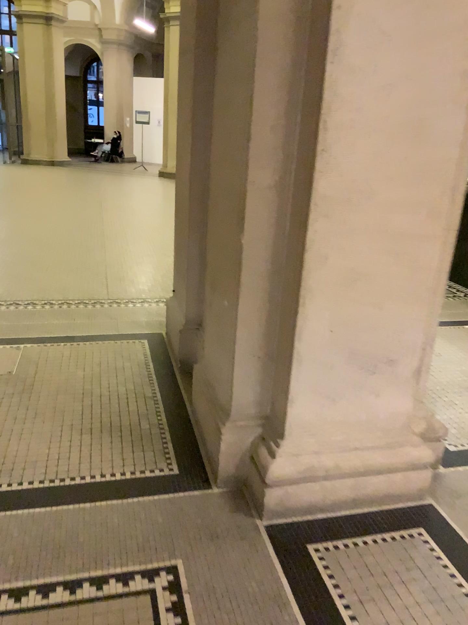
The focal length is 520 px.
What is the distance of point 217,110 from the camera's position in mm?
2137

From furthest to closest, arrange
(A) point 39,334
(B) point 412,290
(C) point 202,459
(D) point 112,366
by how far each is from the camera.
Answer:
(A) point 39,334
(D) point 112,366
(C) point 202,459
(B) point 412,290

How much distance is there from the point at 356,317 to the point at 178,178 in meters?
1.69

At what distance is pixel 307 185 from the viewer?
1.70 meters

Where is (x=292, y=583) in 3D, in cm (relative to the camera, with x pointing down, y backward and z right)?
(90, -168, 19)

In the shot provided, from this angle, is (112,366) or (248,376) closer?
(248,376)

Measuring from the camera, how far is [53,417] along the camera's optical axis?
8.27 ft

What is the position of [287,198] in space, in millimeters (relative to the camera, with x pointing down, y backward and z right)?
(-382, -1837, 193)

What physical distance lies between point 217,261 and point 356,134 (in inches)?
31.5

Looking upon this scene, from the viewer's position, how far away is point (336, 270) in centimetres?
178

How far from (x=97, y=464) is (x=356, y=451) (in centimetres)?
107

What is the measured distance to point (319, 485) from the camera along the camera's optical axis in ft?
6.47

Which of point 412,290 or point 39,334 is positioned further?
point 39,334

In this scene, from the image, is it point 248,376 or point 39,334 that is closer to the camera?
point 248,376

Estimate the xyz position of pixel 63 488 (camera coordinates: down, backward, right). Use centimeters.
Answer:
(72, -204, -67)

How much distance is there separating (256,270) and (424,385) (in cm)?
164

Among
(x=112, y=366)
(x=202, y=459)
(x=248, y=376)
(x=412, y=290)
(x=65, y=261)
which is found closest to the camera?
(x=412, y=290)

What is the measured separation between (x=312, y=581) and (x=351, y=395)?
65cm

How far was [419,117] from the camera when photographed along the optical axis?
65.9 inches

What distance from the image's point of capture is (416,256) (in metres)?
1.85

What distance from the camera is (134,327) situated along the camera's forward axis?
12.1 feet

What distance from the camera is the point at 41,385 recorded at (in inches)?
111

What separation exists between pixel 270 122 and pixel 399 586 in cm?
159
